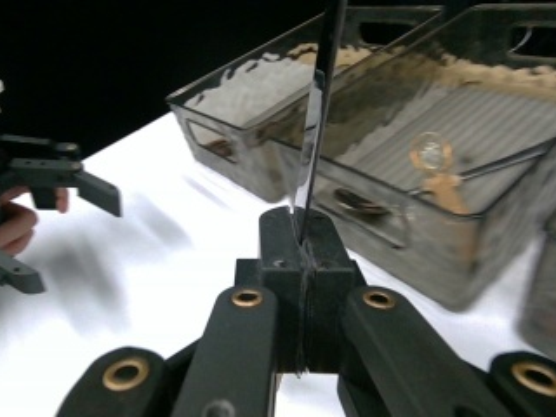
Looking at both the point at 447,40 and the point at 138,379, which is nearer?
the point at 138,379

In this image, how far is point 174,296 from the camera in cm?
28.1

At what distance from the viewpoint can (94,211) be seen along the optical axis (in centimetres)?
40.3

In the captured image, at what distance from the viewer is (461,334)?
0.695 ft

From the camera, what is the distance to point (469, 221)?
0.174 metres

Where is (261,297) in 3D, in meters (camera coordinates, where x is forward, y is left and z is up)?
(0.069, 0.003, -0.016)

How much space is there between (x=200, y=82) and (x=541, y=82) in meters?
0.329

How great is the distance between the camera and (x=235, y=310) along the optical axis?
6.5 cm

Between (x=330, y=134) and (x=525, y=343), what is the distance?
204mm

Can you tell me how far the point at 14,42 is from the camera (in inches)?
33.02

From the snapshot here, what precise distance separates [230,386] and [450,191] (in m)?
0.271

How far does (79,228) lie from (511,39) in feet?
1.513

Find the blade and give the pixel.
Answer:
[317, 131]

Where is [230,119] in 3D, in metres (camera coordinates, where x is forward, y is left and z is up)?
(0.449, 0.058, 0.107)

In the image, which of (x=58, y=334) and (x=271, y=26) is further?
(x=271, y=26)

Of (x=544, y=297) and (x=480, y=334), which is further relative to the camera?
(x=480, y=334)

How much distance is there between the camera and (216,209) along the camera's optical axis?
0.349 m

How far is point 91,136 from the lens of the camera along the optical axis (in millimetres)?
1020
